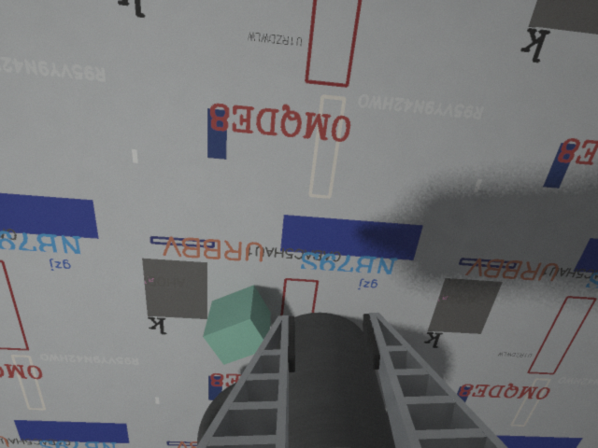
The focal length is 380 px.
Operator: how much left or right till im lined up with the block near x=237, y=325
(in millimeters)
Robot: left 44 millimeters
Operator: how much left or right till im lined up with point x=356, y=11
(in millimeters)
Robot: right 15 millimeters
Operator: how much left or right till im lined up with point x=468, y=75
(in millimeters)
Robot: right 71 millimeters
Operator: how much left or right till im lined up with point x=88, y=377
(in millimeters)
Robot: left 155 millimeters
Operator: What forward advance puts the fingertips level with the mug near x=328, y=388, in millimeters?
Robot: 21 millimeters
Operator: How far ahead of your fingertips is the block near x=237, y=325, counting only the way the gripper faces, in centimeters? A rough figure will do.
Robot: 5 centimeters
